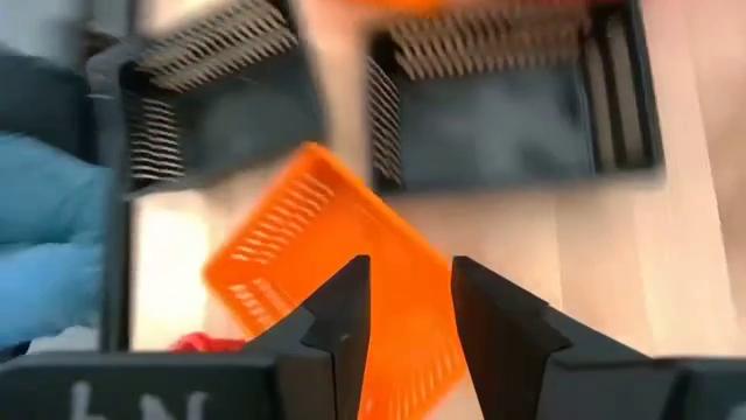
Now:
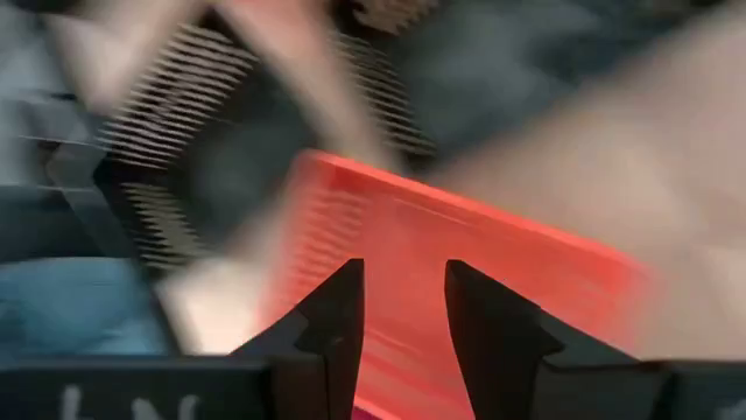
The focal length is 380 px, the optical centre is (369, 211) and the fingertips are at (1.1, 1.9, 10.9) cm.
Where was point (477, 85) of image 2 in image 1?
[465, 149]
